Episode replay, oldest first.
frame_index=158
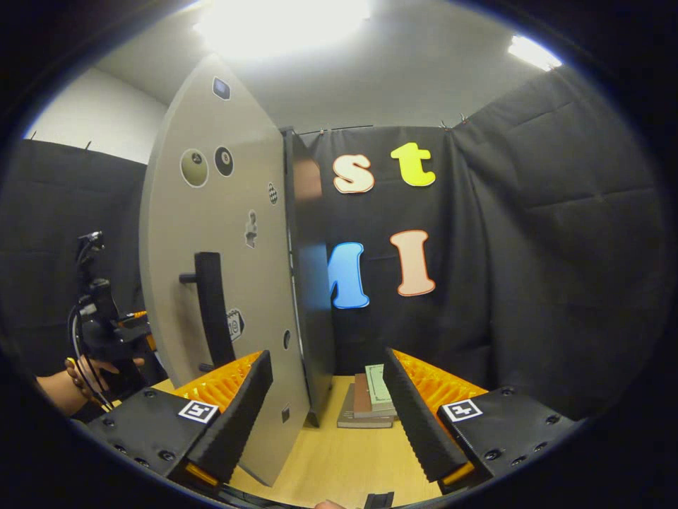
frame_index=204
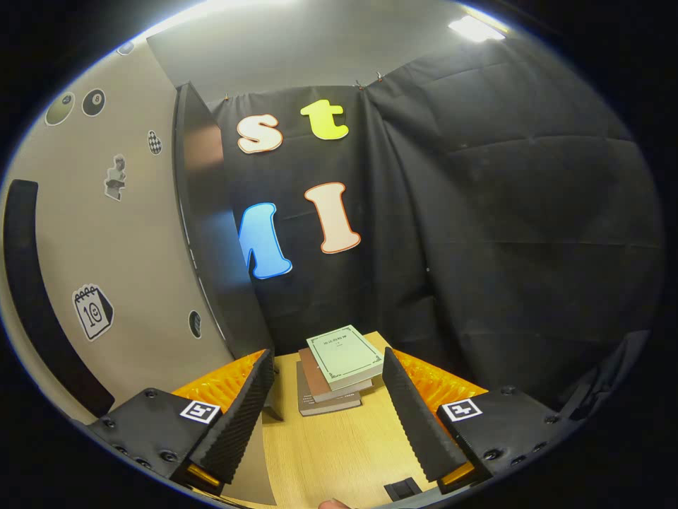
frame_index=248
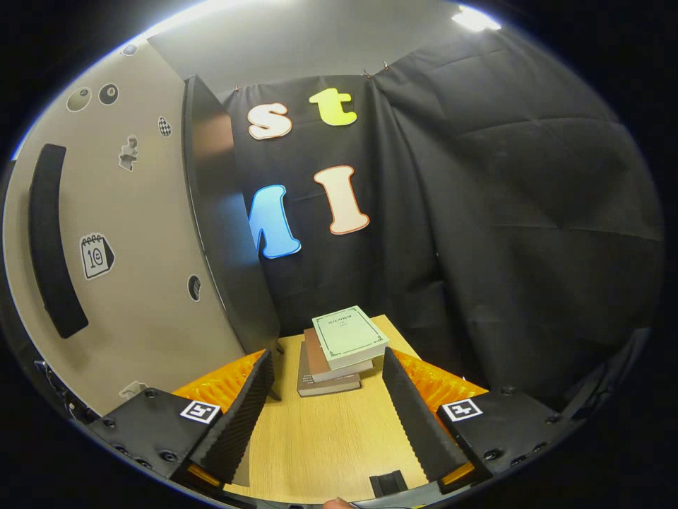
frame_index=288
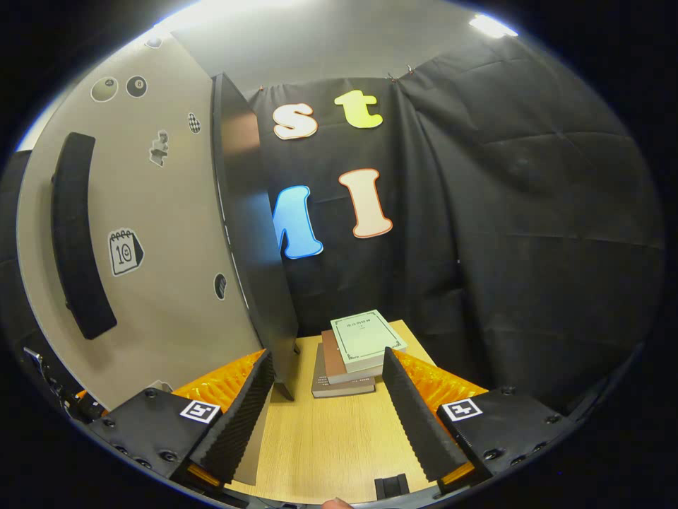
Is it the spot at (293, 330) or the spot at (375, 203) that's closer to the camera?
The spot at (293, 330) is in front.

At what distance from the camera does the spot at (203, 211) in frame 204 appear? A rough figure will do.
It's 35 cm away.

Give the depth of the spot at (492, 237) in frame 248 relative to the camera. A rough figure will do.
55 cm.

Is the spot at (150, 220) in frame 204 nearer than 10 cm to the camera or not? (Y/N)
N

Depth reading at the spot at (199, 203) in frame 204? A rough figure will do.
The depth is 33 cm.

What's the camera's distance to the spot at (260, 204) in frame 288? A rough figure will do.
It's 54 cm away.

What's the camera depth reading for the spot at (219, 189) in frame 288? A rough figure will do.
Approximately 33 cm.

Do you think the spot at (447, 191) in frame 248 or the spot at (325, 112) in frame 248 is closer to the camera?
The spot at (447, 191) in frame 248 is in front.

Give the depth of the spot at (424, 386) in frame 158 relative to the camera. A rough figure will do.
Roughly 9 cm from the viewpoint.

